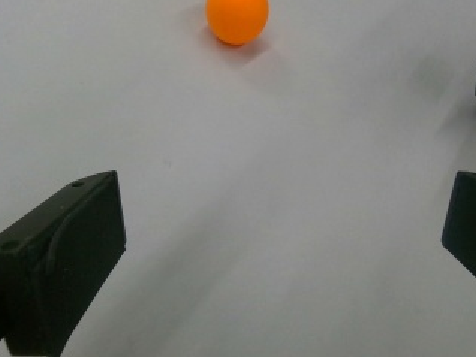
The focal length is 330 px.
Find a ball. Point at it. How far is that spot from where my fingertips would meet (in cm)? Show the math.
Where the fingertips would meet: at (277, 183), depth: about 11.2 cm
Ball: at (237, 18), depth: about 19.4 cm
Ahead = object depth - fingertip depth = 19.4 - 11.2 = 8.2 cm
Right of the fingertips: about -1.7 cm
Down from the fingertips: about -9.8 cm
Distance = sqrt(ahead^2 + right^2 + down^2) = sqrt(8.2^2 + (-1.7)^2 + (-9.8)^2) = 12.9 cm
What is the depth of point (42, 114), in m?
0.165
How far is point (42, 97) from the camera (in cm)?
17.0
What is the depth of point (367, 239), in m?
0.175
